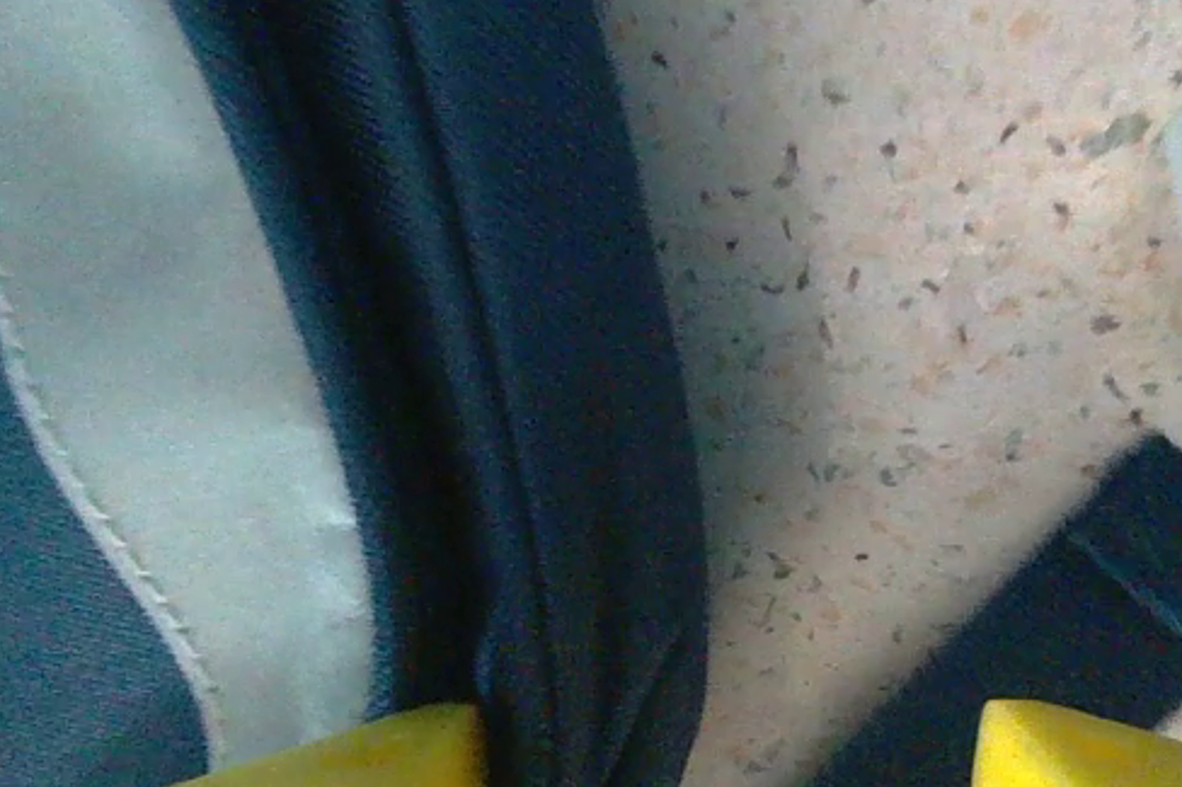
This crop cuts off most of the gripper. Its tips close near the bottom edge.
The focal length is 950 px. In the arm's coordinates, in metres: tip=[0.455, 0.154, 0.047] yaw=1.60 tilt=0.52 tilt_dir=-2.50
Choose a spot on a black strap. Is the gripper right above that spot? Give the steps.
Black strap: pixel (1166, 582)
Going straight down, the gripper lands at: (807, 653)
Error right in the picture ≈ 0.043 m
Error up in the picture ≈ 0.014 m
Picture right, in the arm's axes = (cos(yaw), sin(yaw)) = (cos(1.60), sin(1.60)) = (-0.029, 1.000)
Picture up, in the arm's axes = (-sin(yaw), cos(yaw)) = (-1.000, -0.029)
Move = error right × picture right + error up × picture up = 0.043 × (-0.029, 1.000) + 0.014 × (-1.000, -0.029) = (-0.015, 0.043) m
Goal = tip + move = (0.455, 0.154) + (-0.015, 0.043) = (0.440, 0.197) m
Distance to move = √((-0.015)² + 0.043²) = 0.046 m
Lined up (within 0.02 m)? 0.046 ≥ 0.02, so no
